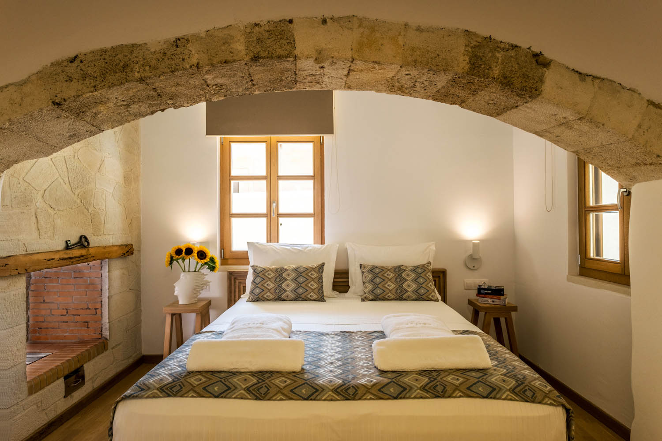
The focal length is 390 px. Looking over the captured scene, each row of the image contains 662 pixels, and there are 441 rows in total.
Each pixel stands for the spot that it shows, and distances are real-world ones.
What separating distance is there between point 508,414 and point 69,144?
1920mm

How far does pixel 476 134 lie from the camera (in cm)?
380

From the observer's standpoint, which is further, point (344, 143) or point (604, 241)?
point (344, 143)

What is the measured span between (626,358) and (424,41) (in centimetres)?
229

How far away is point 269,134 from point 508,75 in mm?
2816

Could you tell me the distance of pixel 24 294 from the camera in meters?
2.27

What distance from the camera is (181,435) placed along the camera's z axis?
59.9 inches

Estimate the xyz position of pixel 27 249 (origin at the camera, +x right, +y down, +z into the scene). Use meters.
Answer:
(-1.80, 0.17, 2.33)

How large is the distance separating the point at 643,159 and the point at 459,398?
1.11 m

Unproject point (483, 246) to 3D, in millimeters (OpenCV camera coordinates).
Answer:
(1466, 253, 3791)

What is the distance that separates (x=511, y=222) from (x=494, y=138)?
0.84 metres

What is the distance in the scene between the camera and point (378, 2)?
1.12 meters

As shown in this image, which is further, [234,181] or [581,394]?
[234,181]

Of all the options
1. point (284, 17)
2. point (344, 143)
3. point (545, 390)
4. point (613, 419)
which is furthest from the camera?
point (344, 143)

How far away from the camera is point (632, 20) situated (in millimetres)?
1194

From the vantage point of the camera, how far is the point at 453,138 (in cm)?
380

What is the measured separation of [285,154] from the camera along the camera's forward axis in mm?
3898

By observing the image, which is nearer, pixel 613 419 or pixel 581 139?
pixel 581 139

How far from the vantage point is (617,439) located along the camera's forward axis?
228cm

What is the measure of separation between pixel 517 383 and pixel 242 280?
8.51 ft

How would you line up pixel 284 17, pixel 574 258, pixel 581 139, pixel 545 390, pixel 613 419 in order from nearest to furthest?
pixel 284 17, pixel 581 139, pixel 545 390, pixel 613 419, pixel 574 258

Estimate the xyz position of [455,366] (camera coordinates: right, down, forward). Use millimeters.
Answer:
(546, 641, 1729)

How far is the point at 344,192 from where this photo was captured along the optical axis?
12.4 ft
